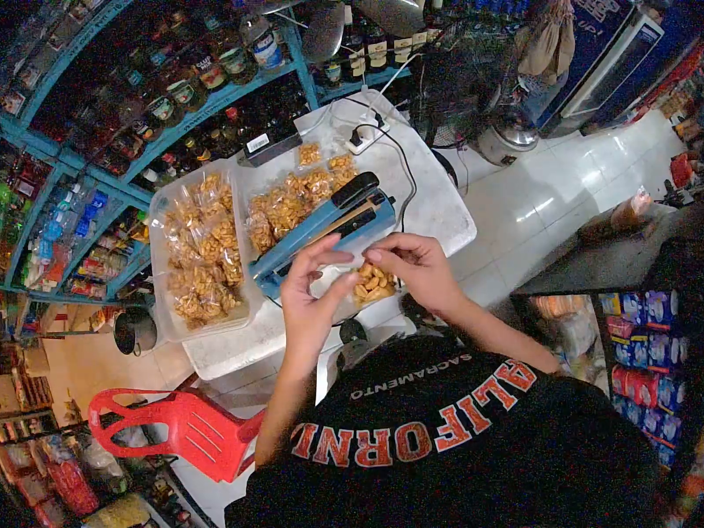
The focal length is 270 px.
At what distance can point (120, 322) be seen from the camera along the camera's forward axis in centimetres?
124.0

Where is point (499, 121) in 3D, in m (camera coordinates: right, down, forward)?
(0.746, -0.733, 1.088)

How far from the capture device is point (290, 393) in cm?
25.2

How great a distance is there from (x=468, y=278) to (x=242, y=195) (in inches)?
41.14

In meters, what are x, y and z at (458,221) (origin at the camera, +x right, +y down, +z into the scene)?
(0.220, -0.089, 0.527)

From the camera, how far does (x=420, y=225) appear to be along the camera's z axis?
1.746 feet

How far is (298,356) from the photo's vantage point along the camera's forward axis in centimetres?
25.1

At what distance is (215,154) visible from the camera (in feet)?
2.205

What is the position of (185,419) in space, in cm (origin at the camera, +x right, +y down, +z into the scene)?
(-71.6, 66.1, 85.2)

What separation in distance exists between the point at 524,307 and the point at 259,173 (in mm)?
1149

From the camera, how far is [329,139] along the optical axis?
0.581 metres

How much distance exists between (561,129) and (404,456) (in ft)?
6.037

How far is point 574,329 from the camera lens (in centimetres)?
78.4

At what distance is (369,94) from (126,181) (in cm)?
68.9

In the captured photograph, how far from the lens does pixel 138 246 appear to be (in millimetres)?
912

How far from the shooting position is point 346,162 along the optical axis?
556mm
